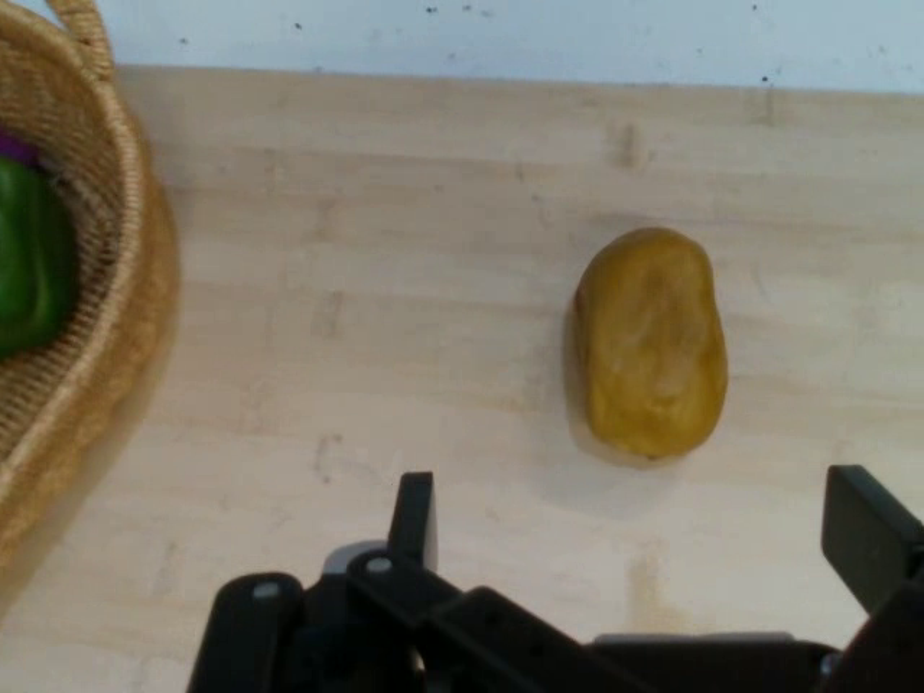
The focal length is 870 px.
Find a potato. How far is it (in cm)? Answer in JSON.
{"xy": [650, 341], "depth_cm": 33.8}
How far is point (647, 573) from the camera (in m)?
0.360
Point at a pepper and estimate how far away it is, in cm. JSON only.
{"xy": [31, 273], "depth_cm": 38.9}
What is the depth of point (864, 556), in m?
0.150
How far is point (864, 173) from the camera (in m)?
0.408
